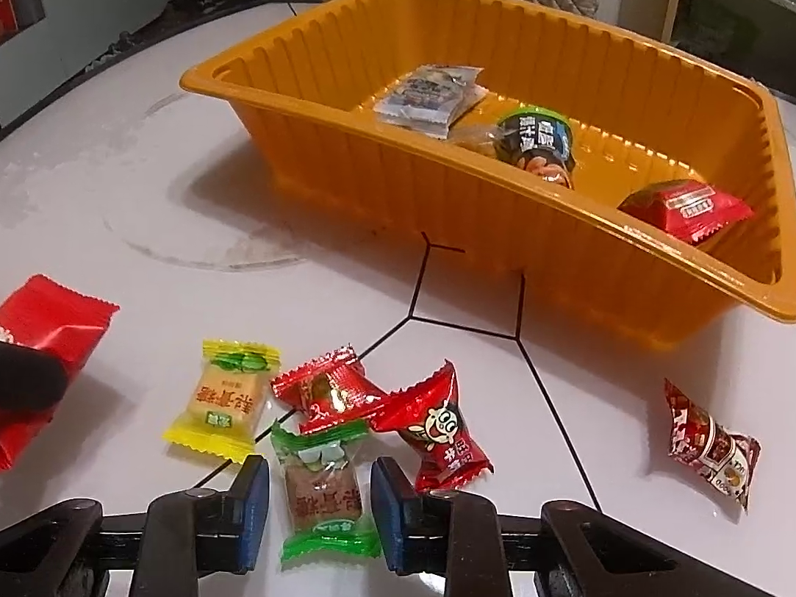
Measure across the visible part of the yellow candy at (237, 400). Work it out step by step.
Actual span ≈ 2.6 cm
Opposite edges: (195, 387), (264, 409)
Apparent span = √((264 − 195)² + (409 − 387)²) = 72 px
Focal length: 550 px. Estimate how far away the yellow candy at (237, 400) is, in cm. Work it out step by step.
Distance = focal length × actual span / apparent span = 550 × 2.6 / 72 = 19.9 cm
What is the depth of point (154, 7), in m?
2.326
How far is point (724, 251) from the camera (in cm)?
19.9
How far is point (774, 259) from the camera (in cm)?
14.6
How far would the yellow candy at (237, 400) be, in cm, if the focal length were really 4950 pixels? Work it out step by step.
Distance = focal length × actual span / apparent span = 4950 × 2.6 / 72 = 178.8 cm
